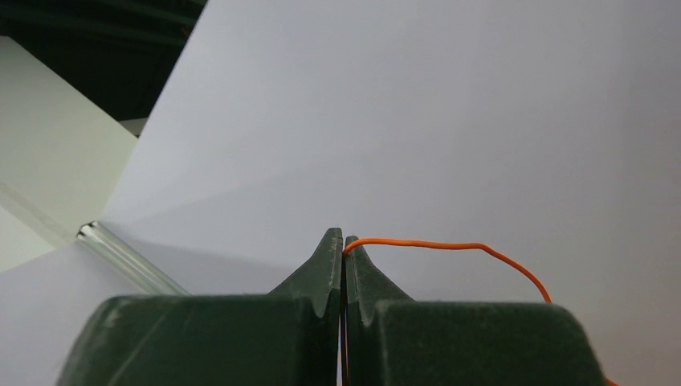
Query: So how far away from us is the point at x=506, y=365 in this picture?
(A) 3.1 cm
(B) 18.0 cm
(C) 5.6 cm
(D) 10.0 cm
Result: A
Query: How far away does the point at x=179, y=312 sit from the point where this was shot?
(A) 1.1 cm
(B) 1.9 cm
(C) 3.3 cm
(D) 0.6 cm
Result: C
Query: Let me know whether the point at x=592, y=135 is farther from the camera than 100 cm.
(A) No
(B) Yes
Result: A
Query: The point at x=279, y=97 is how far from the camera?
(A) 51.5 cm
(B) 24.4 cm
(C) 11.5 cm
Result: A
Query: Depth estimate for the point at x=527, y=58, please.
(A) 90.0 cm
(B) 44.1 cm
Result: B
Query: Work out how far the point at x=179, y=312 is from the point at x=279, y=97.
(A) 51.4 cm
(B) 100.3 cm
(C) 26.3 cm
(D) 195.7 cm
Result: A
